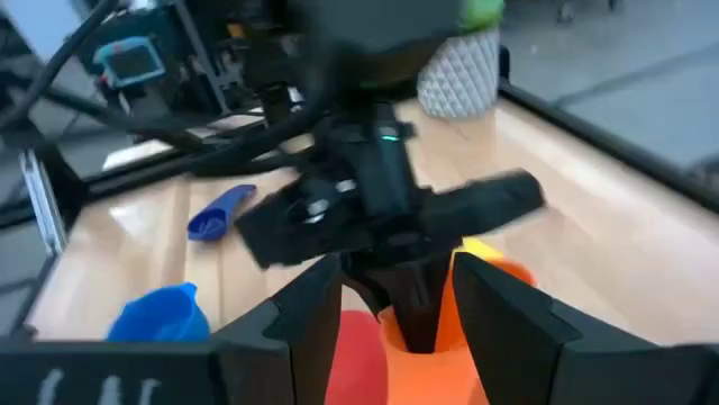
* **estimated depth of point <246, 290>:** 391 mm.
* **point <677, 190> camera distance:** 379 mm.
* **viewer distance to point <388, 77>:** 151 mm.
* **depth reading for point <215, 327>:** 361 mm.
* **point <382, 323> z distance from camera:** 215 mm.
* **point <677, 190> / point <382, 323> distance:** 371 mm.
